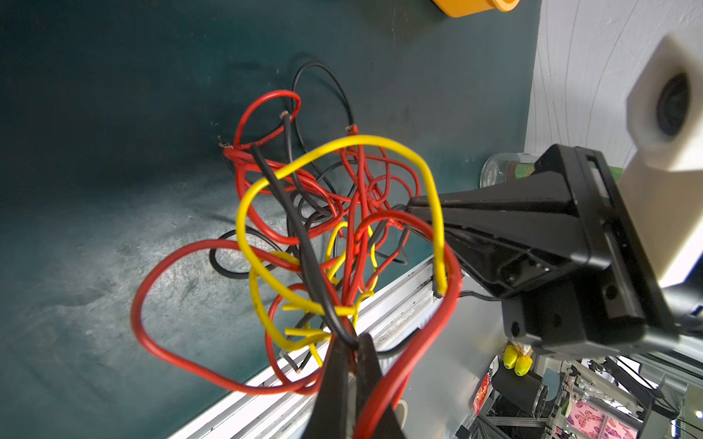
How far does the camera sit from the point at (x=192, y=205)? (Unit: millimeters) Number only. 163
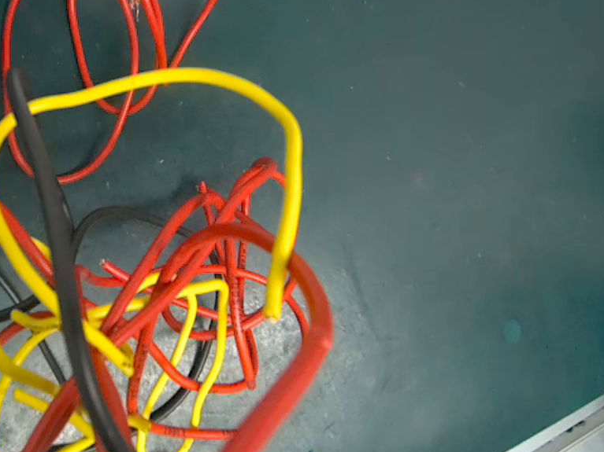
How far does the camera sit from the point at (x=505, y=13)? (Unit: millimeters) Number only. 330
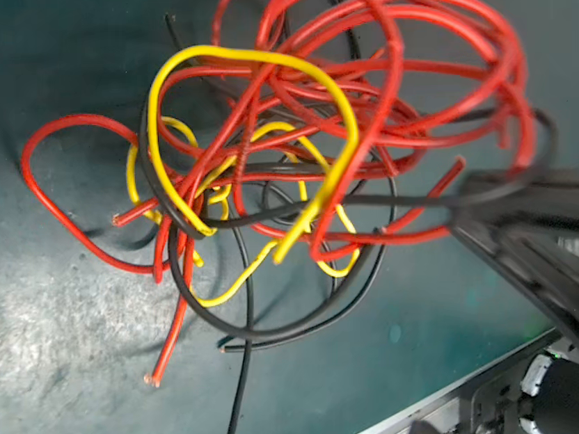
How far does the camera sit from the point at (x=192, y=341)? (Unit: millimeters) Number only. 236
